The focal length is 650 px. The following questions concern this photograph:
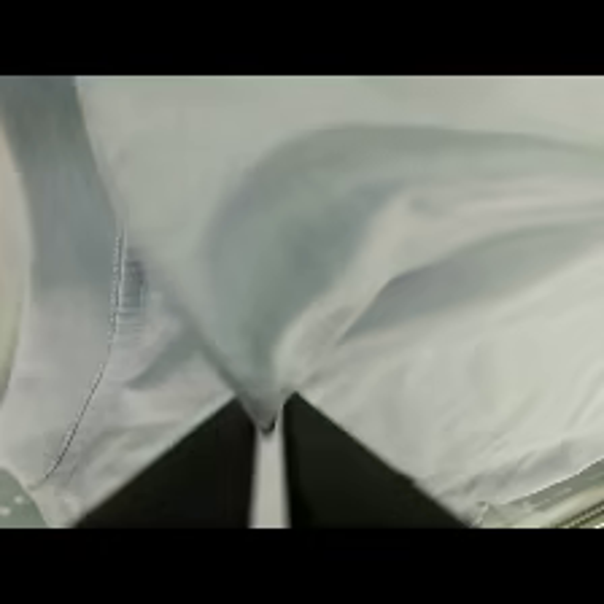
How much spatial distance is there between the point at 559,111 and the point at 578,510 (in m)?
0.416

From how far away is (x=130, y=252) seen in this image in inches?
6.88

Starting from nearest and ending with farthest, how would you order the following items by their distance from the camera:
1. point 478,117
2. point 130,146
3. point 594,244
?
point 130,146 → point 478,117 → point 594,244

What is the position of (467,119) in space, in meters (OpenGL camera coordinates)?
(0.057, 0.059, -0.199)

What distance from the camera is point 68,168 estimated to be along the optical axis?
15.2 cm

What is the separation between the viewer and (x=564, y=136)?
0.739 ft

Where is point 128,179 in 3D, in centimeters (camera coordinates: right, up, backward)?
(-3.8, 3.3, -16.1)

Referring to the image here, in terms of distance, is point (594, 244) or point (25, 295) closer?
point (25, 295)

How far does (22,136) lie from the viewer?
142 millimetres

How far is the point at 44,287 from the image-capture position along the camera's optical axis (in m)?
0.168

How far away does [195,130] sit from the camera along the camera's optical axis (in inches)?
6.33

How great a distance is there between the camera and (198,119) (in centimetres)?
15.9

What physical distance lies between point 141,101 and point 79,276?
50 mm

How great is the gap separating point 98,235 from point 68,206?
1.2cm

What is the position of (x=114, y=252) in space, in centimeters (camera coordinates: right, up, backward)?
(-4.4, 1.6, -17.2)

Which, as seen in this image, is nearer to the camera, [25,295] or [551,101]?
[25,295]

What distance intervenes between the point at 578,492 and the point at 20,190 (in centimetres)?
47.9

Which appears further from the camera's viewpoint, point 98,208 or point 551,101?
point 551,101

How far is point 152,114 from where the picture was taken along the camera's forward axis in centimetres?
15.3

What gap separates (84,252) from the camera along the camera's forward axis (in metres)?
0.168

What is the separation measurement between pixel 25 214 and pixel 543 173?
17.6 cm

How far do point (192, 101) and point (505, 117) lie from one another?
0.106 meters

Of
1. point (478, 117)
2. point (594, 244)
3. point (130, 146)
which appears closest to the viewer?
point (130, 146)
